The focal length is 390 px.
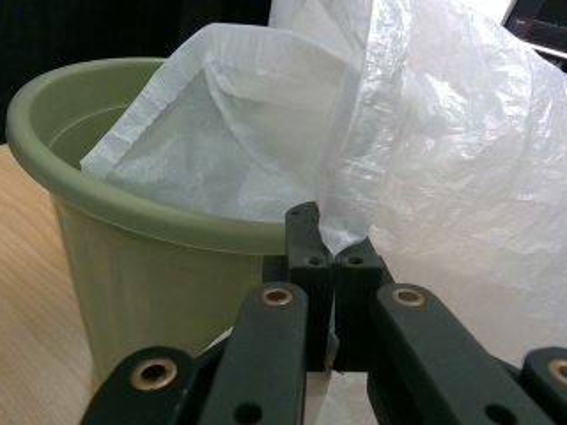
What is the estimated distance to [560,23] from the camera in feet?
4.645

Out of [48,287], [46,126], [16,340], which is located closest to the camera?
[46,126]

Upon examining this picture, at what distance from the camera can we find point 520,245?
111mm

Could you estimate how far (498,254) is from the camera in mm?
111

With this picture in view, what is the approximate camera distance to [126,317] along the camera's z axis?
185 mm

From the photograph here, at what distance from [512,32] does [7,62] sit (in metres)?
1.739

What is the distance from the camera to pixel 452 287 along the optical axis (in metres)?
0.112

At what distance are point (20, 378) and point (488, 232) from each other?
308 millimetres

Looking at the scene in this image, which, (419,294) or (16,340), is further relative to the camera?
(16,340)

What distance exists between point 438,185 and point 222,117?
0.076 metres

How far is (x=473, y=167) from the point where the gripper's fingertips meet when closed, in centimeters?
5.1

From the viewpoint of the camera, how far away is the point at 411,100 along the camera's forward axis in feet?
0.401

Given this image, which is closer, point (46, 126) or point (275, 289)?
point (275, 289)

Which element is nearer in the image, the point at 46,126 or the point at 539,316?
the point at 539,316

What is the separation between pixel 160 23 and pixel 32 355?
4.446 ft

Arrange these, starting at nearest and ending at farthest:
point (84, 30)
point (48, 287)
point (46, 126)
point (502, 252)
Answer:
point (502, 252)
point (46, 126)
point (48, 287)
point (84, 30)

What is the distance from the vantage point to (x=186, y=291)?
0.162 metres

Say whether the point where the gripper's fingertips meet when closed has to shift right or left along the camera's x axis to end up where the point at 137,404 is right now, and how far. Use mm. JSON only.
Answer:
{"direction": "left", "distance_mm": 28}

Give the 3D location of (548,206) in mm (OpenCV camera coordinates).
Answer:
(78, -2, 112)

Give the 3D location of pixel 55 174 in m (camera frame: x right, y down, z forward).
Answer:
(-0.081, -0.014, 0.137)

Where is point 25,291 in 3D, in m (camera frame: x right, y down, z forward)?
(-0.219, 0.067, 0.326)

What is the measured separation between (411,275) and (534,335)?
4.4 cm

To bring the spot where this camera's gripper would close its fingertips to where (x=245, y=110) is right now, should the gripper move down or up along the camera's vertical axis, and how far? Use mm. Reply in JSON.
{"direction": "up", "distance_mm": 41}

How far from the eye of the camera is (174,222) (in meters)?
0.131

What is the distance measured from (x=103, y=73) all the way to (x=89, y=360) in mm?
207

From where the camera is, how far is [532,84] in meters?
0.131

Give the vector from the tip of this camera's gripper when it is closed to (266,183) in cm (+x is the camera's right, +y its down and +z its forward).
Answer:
(-1.5, -1.7, 2.3)
